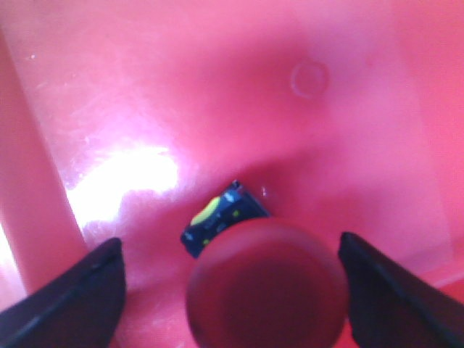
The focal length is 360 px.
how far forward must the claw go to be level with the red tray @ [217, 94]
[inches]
Roughly 2.4 inches
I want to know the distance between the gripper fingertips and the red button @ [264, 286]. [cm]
Roughly 3.6 centimeters
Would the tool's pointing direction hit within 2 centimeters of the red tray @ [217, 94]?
No
